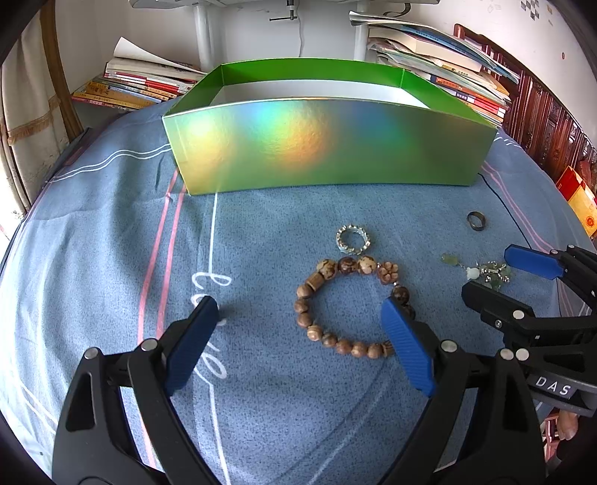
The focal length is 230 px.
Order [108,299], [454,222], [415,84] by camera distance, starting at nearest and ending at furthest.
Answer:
1. [108,299]
2. [454,222]
3. [415,84]

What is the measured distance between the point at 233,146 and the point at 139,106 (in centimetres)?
39.2

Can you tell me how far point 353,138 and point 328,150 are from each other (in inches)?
0.76

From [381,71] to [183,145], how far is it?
11.71 inches

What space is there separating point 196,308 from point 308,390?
0.066 metres

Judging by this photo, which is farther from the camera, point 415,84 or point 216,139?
point 415,84

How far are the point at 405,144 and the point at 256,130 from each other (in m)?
0.107

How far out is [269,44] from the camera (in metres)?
0.401

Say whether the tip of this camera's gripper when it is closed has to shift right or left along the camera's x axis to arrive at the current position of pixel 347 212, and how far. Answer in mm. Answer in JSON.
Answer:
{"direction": "right", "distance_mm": 36}

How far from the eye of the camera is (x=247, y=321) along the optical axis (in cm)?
11.4

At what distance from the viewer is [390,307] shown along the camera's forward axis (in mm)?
102

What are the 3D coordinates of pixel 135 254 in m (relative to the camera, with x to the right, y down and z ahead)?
(-0.118, 0.013, 0.136)

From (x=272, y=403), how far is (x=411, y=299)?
0.095 meters

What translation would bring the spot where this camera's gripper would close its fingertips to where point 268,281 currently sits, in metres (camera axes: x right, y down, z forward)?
(-0.017, -0.009, -0.001)

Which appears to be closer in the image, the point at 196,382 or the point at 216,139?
the point at 196,382

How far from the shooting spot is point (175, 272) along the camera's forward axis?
0.429 feet

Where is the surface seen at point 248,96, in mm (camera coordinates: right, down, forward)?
(-70, -198, 275)

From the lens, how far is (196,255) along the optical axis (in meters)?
0.140

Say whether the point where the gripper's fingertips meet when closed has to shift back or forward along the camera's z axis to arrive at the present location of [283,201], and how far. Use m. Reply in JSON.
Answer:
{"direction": "forward", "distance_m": 0.038}

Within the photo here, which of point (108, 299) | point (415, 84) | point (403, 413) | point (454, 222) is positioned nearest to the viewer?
point (403, 413)

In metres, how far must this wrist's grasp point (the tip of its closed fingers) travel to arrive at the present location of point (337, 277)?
0.026

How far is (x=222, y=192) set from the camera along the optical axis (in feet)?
0.577

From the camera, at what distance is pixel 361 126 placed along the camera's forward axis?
0.448ft

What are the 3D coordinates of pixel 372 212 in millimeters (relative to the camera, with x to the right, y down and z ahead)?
(55, -18, 162)

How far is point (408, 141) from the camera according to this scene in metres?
0.147

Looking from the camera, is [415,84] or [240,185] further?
[415,84]

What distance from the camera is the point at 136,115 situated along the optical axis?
0.318 metres
